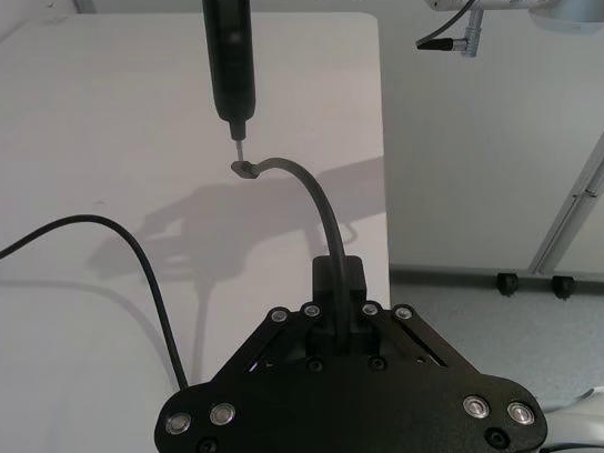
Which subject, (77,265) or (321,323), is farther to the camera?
(77,265)

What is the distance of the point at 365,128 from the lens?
453mm

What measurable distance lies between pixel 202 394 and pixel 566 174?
0.99m

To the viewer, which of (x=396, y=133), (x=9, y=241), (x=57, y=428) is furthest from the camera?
(x=396, y=133)

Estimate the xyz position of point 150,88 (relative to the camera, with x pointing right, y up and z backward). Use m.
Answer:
(-0.193, 0.177, -0.562)

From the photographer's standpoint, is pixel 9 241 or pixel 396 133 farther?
pixel 396 133

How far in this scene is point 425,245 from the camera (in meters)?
1.13

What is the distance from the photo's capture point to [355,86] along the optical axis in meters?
0.51

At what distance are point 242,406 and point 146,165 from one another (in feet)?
1.27

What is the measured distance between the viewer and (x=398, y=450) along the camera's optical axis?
0.324ft

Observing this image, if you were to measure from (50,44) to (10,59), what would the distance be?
0.06 m

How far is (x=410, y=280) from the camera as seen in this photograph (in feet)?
4.06

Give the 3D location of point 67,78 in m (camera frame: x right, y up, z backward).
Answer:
(-0.312, 0.197, -0.587)

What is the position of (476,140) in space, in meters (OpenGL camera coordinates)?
(0.358, 0.176, -0.873)

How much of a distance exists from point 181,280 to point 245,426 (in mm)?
256

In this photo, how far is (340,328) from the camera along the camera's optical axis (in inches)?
5.90

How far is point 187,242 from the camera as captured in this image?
376 mm

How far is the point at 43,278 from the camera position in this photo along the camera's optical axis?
359 mm

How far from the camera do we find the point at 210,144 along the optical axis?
18.52 inches

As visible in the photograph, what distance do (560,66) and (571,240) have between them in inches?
19.16

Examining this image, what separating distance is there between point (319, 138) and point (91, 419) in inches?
12.23

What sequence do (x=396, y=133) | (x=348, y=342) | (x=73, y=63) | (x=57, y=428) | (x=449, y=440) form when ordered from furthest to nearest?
(x=396, y=133)
(x=73, y=63)
(x=57, y=428)
(x=348, y=342)
(x=449, y=440)
